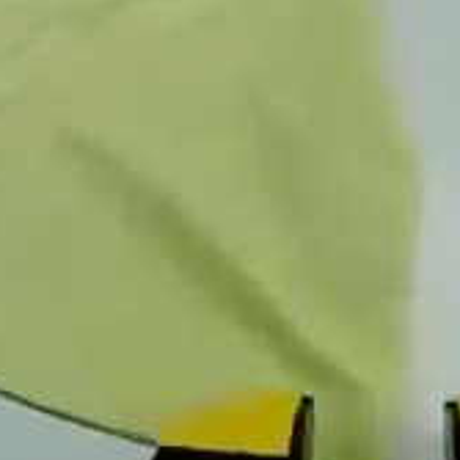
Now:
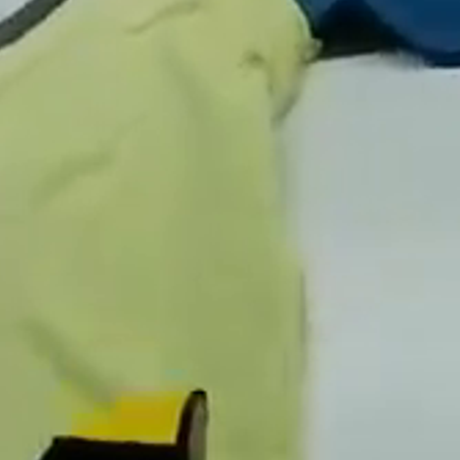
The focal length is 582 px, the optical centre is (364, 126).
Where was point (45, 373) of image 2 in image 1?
[61, 220]
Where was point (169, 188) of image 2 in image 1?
[244, 32]
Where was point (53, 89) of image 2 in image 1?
out of view
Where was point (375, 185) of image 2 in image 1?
out of view
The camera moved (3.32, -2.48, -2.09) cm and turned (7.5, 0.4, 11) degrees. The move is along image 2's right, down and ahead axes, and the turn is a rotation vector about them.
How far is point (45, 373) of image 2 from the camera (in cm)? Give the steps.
Same point in image 1: (61, 220)
Lens distortion: too large to triangulate
Depth by eye ~ 19.8 cm
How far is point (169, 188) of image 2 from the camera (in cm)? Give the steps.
Same point in image 1: (244, 32)
Lens distortion: too large to triangulate
Depth by eye ~ 23.9 cm
